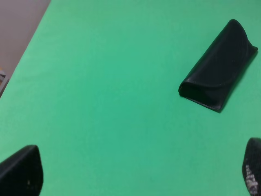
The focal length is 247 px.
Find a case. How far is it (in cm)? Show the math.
Pixel: (218, 68)
Opposite edges: (197, 103), (247, 36)
Size in the image = √((247 − 197)² + (103 − 36)²) = 84 px
Physical size ≈ 14.9 cm
Distance from the camera = focal length × physical size ÷ size in the image = 247 × 14.9 ÷ 84 = 43.8 cm
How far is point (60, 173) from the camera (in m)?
0.357
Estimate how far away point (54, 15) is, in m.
0.550
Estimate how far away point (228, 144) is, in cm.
37.4
